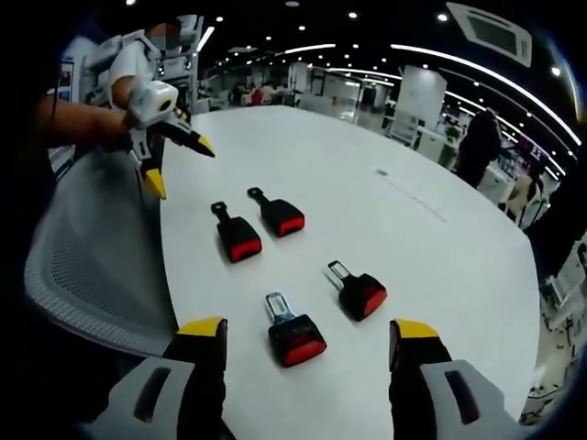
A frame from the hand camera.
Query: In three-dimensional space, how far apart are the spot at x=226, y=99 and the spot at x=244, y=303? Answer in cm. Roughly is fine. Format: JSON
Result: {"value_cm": 562}
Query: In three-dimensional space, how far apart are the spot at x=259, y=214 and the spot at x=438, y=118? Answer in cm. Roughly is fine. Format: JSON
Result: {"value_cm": 495}
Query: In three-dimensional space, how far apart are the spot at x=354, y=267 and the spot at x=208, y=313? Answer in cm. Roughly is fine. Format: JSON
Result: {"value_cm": 21}
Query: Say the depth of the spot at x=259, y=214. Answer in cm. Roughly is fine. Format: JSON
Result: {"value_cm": 35}
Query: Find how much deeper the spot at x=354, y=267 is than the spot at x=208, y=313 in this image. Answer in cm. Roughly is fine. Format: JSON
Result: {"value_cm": 8}
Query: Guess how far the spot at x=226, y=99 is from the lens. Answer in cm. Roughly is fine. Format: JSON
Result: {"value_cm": 415}
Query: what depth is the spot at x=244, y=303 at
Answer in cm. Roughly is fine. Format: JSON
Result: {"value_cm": 22}
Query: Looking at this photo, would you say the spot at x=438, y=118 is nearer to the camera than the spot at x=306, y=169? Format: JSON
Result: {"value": false}
